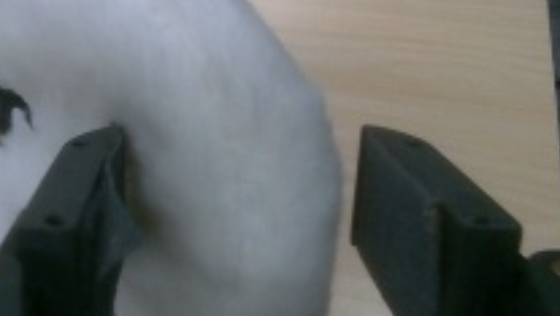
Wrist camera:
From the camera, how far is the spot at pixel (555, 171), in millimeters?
268
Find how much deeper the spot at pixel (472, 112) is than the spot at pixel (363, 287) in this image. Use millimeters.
47
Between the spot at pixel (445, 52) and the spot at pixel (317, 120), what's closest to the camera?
spot at pixel (317, 120)
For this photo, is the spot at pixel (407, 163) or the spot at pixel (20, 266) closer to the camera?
spot at pixel (20, 266)
